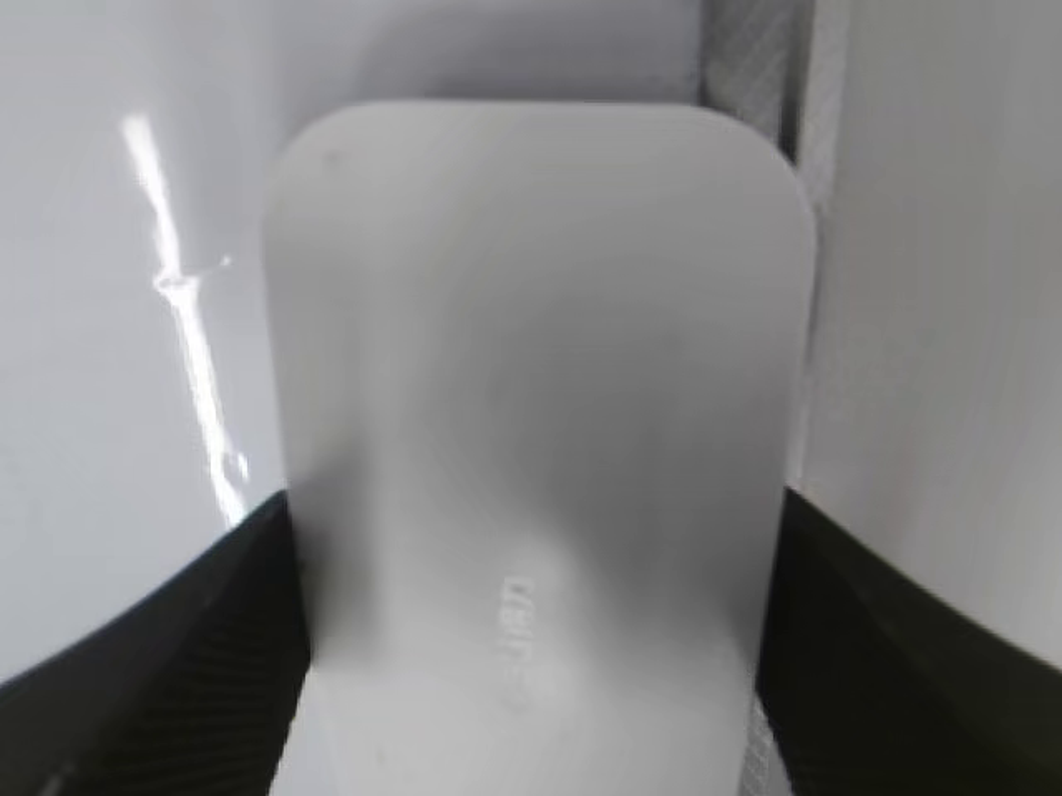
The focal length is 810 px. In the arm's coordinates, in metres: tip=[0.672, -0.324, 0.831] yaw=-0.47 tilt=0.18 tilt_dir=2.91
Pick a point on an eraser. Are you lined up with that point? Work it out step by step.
Eraser: pixel (540, 431)
Spot straight below the gripper: (527, 538)
Error right in the picture ≈ 0.003 m
Error up in the picture ≈ 0.025 m
Picture right, in the arm's axes = (cos(yaw), sin(yaw)) = (cos(-0.47), sin(-0.47)) = (0.892, -0.453)
Picture up, in the arm's axes = (-sin(yaw), cos(yaw)) = (0.453, 0.892)
Move = error right * picture right + error up * picture up = 0.003 * (0.892, -0.453) + 0.025 * (0.453, 0.892) = (0.014, 0.021) m
New position = tip + move = (0.672, -0.324) + (0.014, 0.021) = (0.686, -0.303) m
Length of the move = sqrt(0.014^2 + 0.021^2) = 0.025 m
Lined up (within 0.02 m)? 0.025 >= 0.02, so no
